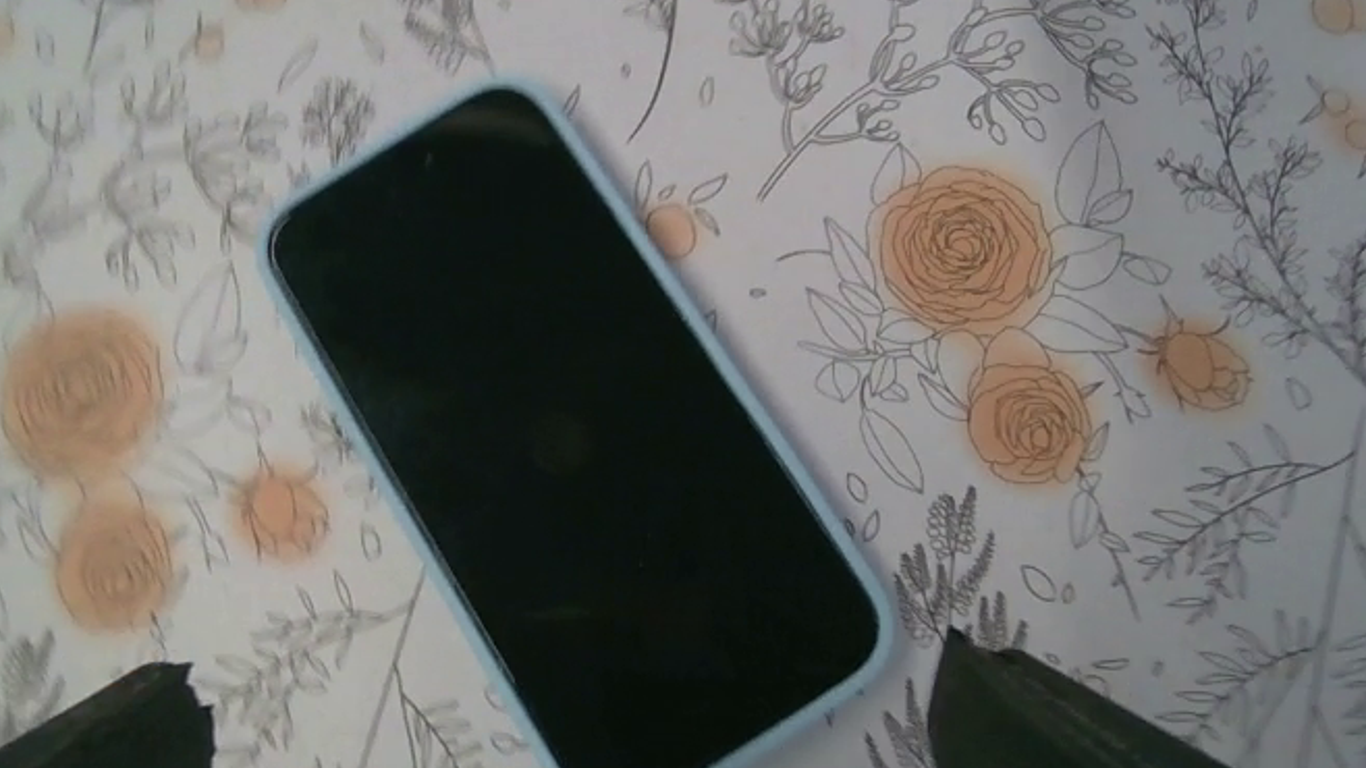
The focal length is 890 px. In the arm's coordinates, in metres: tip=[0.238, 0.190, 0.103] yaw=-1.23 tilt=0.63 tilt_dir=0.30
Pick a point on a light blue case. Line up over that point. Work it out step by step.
Light blue case: pixel (738, 758)
Going straight down, the gripper lands at: (582, 640)
Offset right in the image ≈ 0.031 m
Offset up in the image ≈ -0.023 m
Image right, in the arm's axes = (cos(yaw), sin(yaw)) = (cos(-1.23), sin(-1.23)) = (0.334, -0.942)
Image up, in the arm's axes = (-sin(yaw), cos(yaw)) = (0.942, 0.334)
Move = offset right × image right + offset up × image up = 0.031 × (0.334, -0.942) + (-0.023) × (0.942, 0.334) = (-0.011, -0.037) m
Target = tip + move = (0.238, 0.190) + (-0.011, -0.037) = (0.227, 0.153) m
Length of the move = √((-0.011)² + (-0.037)²) = 0.039 m
Lined up before the move (within 0.02 m)? 0.039 ≥ 0.02, so no
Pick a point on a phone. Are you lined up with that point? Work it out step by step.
Phone: pixel (659, 582)
Going straight down, the gripper lands at: (582, 640)
Offset right in the image ≈ 0.016 m
Offset up in the image ≈ 0.012 m
Image right, in the arm's axes = (cos(yaw), sin(yaw)) = (cos(-1.23), sin(-1.23)) = (0.334, -0.942)
Image up, in the arm's axes = (-sin(yaw), cos(yaw)) = (0.942, 0.334)
Move = offset right × image right + offset up × image up = 0.016 × (0.334, -0.942) + 0.012 × (0.942, 0.334) = (0.017, -0.011) m
Target = tip + move = (0.238, 0.190) + (0.017, -0.011) = (0.255, 0.179) m
Length of the move = √(0.017² + (-0.011)²) = 0.02025 m
Lined up (within 0.02 m)? 0.02025 ≥ 0.02, so no
